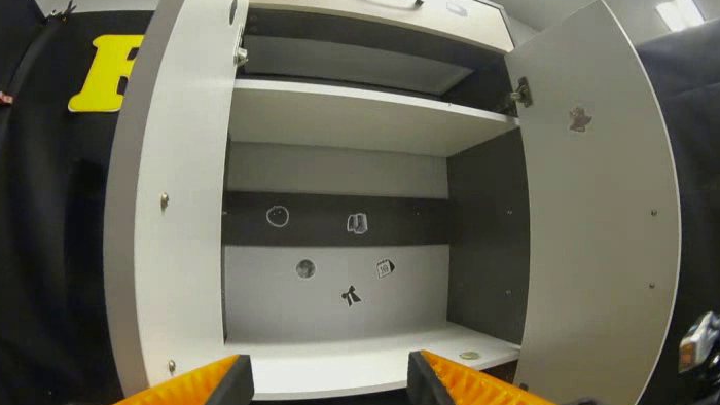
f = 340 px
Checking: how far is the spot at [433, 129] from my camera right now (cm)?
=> Estimated at 57.9 centimeters.
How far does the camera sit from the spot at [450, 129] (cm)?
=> 57.5 centimeters from the camera.
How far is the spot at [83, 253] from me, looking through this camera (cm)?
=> That's 61.9 centimeters.
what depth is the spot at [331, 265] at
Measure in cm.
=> Its depth is about 65.8 centimeters.
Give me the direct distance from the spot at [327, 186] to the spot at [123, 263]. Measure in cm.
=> About 58.1 centimeters, straight-line.
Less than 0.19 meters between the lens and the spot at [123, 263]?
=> Yep.
